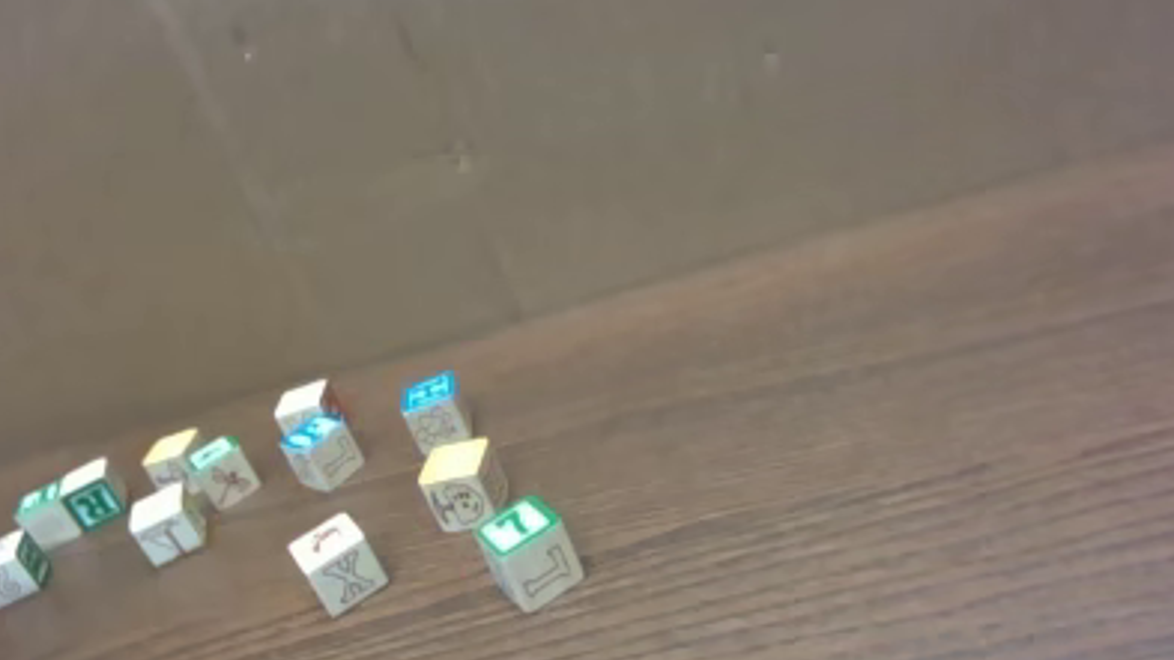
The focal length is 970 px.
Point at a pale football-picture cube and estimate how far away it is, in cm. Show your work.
Location: (333, 550)
Opposite edges: (316, 526), (359, 598)
Size in pixels = √((359 − 316)² + (598 − 526)²) = 84 px
Physical size ≈ 3.8 cm
Depth = focal length × physical size ÷ size in pixels = 970 × 3.8 ÷ 84 = 43.9 cm
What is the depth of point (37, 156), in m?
0.65
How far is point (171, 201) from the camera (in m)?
0.65
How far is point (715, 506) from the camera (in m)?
0.41
